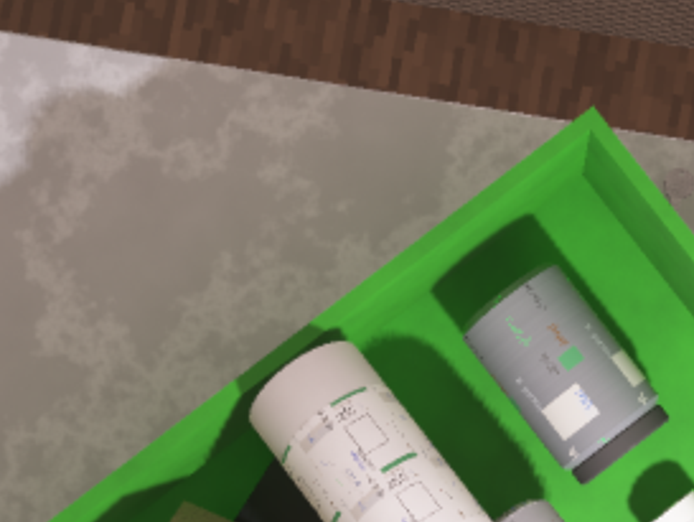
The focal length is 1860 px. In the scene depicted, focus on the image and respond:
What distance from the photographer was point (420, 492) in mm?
1186

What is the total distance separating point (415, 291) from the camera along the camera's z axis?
4.521ft

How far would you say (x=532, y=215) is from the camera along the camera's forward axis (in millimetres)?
1428

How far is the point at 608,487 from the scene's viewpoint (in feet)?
4.57

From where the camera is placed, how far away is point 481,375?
1.42 meters

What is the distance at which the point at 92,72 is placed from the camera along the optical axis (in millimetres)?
1479

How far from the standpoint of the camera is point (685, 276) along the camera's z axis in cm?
131.6

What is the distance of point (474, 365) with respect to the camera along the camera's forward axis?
141.6cm
